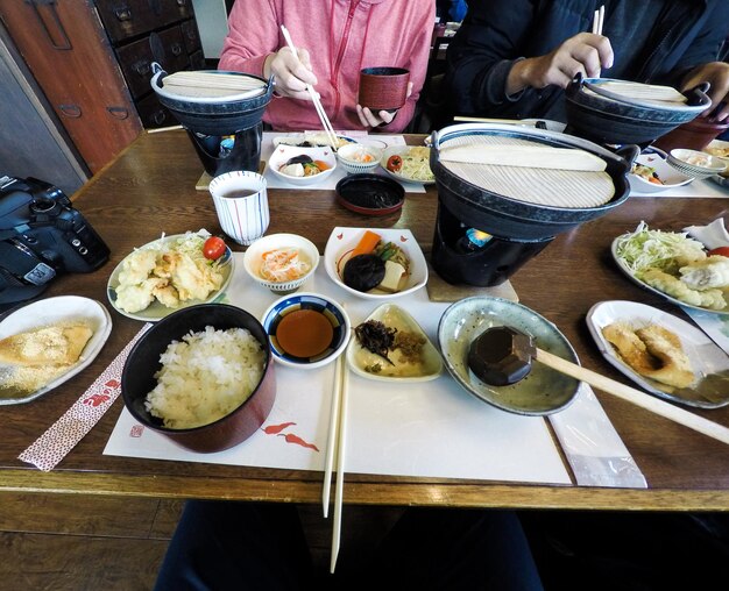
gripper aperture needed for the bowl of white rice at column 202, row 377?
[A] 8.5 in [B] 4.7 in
B
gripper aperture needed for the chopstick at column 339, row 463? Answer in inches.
0.2 in.
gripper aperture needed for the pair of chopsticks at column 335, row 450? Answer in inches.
0.6 in.
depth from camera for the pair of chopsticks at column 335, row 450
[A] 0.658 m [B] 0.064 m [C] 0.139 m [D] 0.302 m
D
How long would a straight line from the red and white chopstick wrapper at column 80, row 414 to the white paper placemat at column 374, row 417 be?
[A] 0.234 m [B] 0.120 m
A
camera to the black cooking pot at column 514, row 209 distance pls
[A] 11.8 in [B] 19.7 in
A
